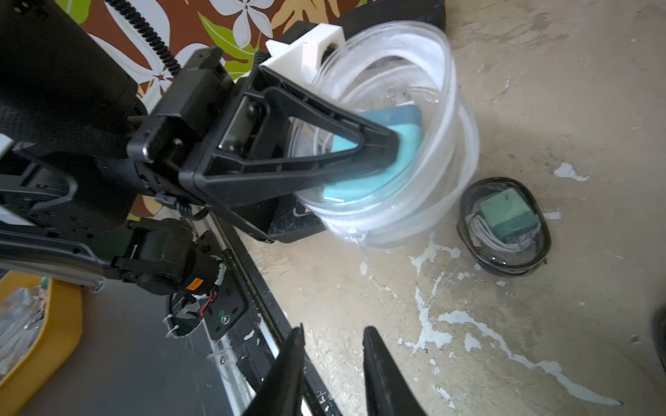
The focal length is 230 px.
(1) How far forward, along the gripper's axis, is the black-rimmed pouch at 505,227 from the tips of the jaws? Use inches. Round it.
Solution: 6 inches
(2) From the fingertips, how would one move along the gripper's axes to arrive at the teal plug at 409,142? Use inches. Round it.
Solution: right 1 inch; up 3 inches; forward 1 inch
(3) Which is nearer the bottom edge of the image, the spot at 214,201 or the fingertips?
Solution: the fingertips
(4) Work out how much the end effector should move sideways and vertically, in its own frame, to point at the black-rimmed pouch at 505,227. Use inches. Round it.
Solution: right 8 inches; down 2 inches
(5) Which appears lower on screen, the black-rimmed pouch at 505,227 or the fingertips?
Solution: the fingertips
